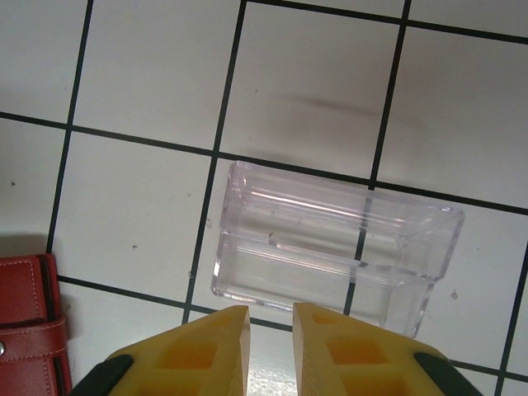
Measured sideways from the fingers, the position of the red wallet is fourteen centimetres left.
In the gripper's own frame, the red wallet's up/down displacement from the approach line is nine centimetres down.
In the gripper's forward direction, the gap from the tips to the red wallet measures seven centimetres.
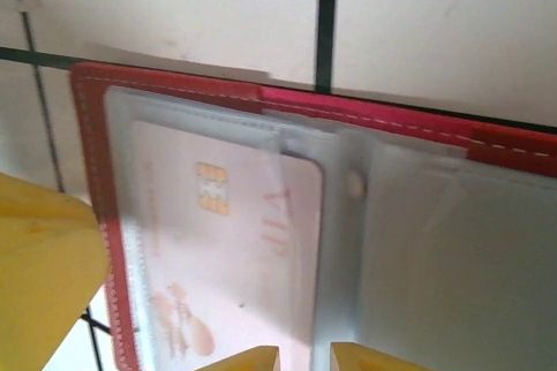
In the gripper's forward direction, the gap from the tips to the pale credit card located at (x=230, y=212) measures two centimetres.
